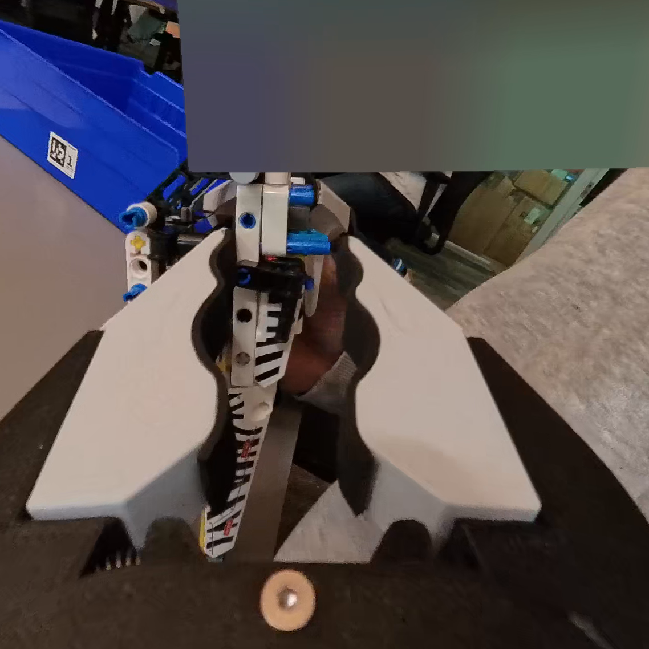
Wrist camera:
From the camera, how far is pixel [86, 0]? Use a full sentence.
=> Measured from the camera, pixel [86, 0] is 78 inches away.
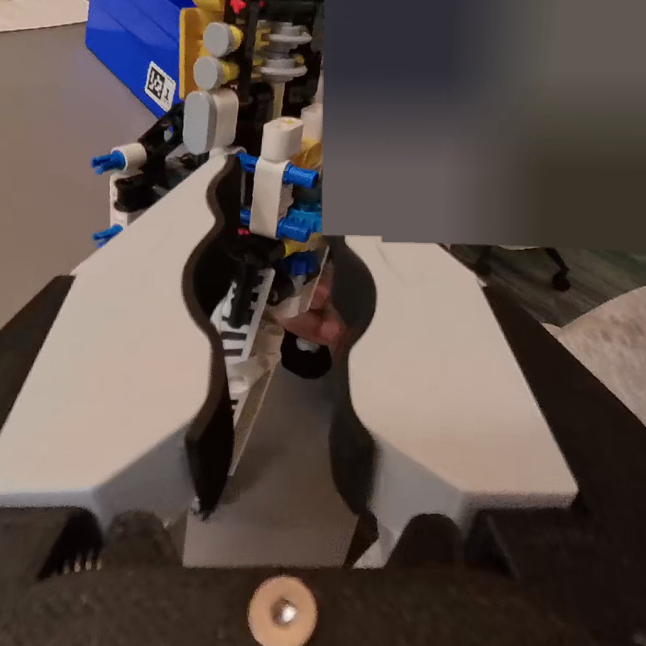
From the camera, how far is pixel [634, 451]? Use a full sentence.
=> Measured from the camera, pixel [634, 451] is 3 inches away.
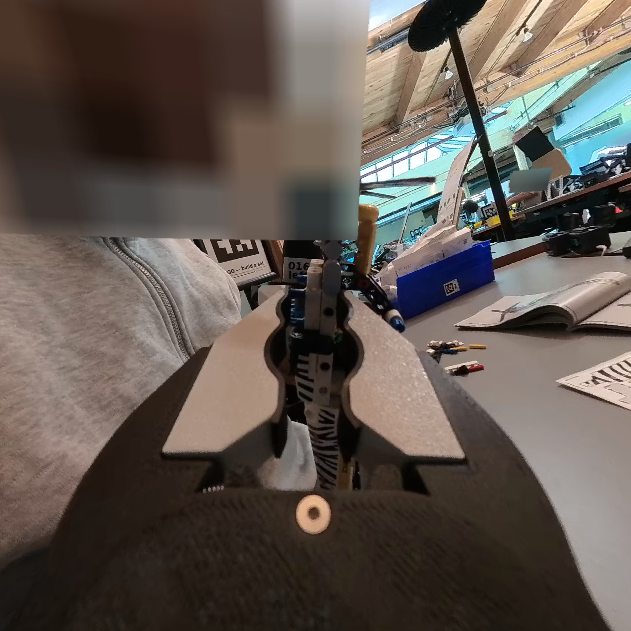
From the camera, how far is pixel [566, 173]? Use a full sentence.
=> Measured from the camera, pixel [566, 173] is 90 inches away.
